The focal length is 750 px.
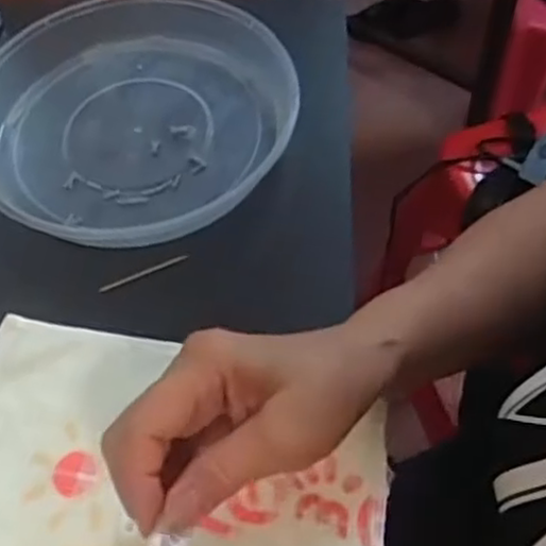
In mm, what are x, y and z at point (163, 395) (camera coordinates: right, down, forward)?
(-46, 50, 319)

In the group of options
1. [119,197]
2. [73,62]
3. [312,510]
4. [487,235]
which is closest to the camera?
[312,510]

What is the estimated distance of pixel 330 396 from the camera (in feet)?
1.095

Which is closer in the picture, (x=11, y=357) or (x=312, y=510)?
(x=312, y=510)

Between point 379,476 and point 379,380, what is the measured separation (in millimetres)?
89

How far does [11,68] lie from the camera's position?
548mm

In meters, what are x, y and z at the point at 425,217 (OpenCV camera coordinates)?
(0.193, -0.073, 0.962)

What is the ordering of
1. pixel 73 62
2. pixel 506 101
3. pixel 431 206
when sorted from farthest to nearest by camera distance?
pixel 506 101
pixel 431 206
pixel 73 62

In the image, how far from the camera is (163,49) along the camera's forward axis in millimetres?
594

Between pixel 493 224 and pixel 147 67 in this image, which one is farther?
pixel 147 67

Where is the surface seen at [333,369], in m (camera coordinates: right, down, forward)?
(0.026, 0.041, 0.340)

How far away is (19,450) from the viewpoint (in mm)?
424

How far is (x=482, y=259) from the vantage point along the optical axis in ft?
1.370

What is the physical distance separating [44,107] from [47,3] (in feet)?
3.746

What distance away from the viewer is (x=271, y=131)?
0.550 m

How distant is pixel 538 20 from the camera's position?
1234mm

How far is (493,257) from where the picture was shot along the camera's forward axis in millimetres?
419

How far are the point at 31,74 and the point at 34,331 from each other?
8.60 inches

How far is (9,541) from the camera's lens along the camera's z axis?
0.402 meters

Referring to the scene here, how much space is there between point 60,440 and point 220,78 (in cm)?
30.7

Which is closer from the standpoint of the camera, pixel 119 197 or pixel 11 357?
pixel 11 357

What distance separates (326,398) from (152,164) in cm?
26.6

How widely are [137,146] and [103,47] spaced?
0.353 feet
